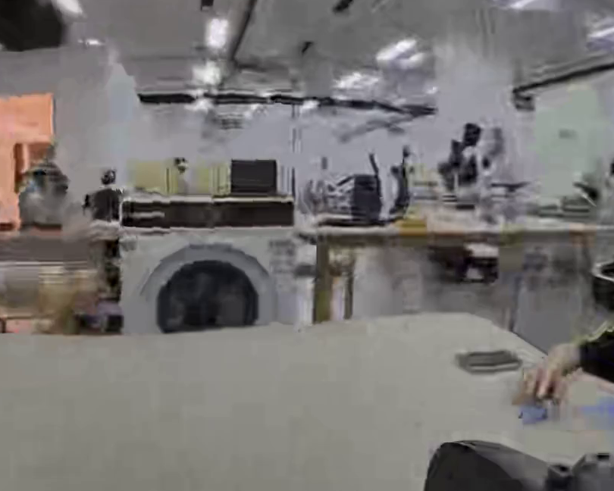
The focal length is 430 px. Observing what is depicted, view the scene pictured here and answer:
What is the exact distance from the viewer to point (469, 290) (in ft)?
13.604

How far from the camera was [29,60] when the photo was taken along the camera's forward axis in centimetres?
511.3

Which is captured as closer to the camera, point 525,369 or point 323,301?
point 525,369

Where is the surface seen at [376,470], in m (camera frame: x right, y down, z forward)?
(0.096, 0.263, 0.475)

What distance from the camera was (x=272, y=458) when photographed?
1.597 feet

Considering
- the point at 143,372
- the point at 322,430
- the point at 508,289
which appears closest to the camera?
the point at 322,430

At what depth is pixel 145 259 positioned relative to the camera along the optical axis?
1.325 m

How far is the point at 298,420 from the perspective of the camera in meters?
0.583

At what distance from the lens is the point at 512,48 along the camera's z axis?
6.437m

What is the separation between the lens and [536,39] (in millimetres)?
6648

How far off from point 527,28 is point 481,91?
1.808m

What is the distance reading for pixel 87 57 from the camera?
5423 millimetres

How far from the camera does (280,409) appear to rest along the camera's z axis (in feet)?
2.006

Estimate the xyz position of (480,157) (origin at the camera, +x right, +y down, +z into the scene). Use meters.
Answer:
(1.763, -0.835, 4.123)

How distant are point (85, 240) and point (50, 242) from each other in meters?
0.129

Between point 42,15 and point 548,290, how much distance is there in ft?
22.028

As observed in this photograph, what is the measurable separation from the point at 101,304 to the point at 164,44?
267.16 inches

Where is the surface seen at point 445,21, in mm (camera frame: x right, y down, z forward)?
(2474, -3563, 6403)

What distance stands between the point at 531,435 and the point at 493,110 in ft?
22.746

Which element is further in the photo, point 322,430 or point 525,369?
point 525,369

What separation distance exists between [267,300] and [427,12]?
7037 millimetres

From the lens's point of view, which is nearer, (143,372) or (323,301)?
(143,372)

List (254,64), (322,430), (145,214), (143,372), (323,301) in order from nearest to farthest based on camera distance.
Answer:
(322,430) < (143,372) < (145,214) < (323,301) < (254,64)
